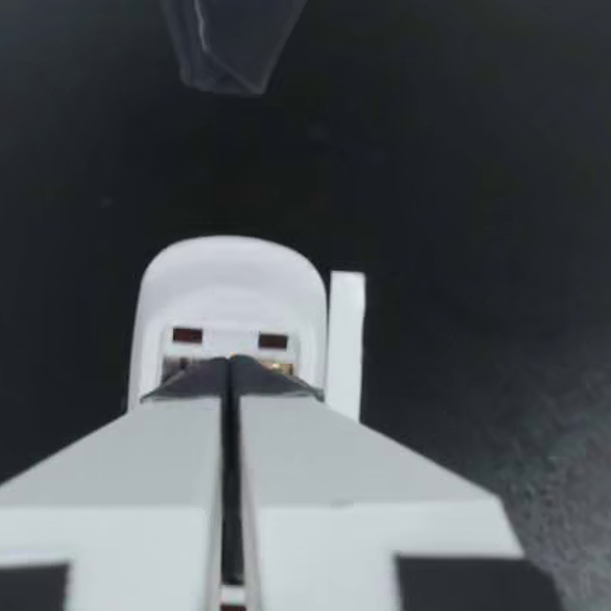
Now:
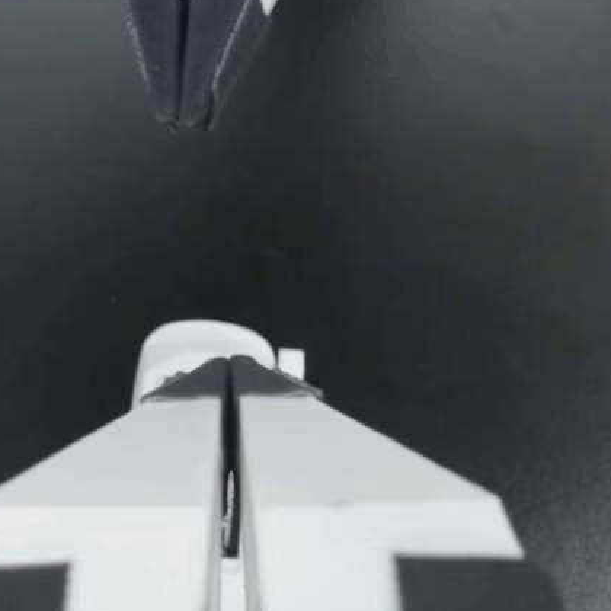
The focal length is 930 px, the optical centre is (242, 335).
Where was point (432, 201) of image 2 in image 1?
[535, 58]
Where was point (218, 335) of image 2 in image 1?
[247, 258]
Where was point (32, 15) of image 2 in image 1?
out of view
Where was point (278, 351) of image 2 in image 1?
[329, 276]
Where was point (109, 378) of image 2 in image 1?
[102, 320]
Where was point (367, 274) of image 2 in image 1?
[447, 164]
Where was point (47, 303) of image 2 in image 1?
[15, 216]
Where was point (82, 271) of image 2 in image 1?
[60, 170]
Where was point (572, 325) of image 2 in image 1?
out of view
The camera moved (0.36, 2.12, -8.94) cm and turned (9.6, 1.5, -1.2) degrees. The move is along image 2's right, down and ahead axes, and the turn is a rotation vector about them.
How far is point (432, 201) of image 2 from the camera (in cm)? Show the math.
Same point in image 1: (535, 58)
Lens distortion: small
With the camera's turn undone = (535, 58) rotated by (-9.6, -1.5, 1.2) degrees = (503, 228)
Shift in x = 503 - 432 = 71 px
Pixels from centre = 503 - 242 = 261 px
Depth = (focal length * move right - pixels from centre * move ahead) / shift = (930 * 0.36 - 261 * (-8.94)) / 71 = (334.8 - (-2333.34)) / 71 = 2668.14 / 71 = 37.6 cm
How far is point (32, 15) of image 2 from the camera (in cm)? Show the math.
Same point in image 1: out of view, so can't triangulate
Depth ≈ 40.6 cm
